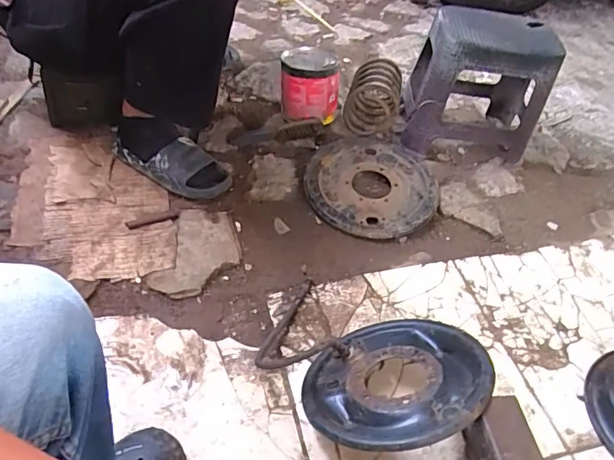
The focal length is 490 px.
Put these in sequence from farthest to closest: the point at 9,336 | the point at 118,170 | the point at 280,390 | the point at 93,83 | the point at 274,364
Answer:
the point at 118,170 → the point at 93,83 → the point at 280,390 → the point at 274,364 → the point at 9,336

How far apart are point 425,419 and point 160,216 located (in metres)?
0.644

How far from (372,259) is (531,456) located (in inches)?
19.02

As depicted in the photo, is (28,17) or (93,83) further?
(93,83)

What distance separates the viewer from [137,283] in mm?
904

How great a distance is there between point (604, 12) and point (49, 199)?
2.208 m

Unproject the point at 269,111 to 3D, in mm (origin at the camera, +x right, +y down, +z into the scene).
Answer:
(-102, -323, 1344)

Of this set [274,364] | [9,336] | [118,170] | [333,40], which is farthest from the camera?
[333,40]

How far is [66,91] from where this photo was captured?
103.4 cm

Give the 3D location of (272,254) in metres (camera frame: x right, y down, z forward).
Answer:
(-0.071, 0.051, 1.013)

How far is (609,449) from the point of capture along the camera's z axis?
2.530 feet

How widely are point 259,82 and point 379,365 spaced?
932 millimetres

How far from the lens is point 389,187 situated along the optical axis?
1157 millimetres

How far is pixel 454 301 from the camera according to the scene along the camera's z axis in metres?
0.960

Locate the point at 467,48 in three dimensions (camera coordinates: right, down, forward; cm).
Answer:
(33.8, -38.3, 104.4)

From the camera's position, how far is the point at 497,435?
2.017 ft

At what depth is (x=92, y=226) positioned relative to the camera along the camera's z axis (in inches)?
37.72

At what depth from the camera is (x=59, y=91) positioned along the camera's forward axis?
1.043 meters

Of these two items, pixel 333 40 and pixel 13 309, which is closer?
pixel 13 309

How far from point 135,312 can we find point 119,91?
1.464 feet

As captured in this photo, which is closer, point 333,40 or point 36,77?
point 36,77

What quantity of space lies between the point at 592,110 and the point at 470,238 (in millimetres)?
737

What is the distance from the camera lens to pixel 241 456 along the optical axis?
72.0 cm
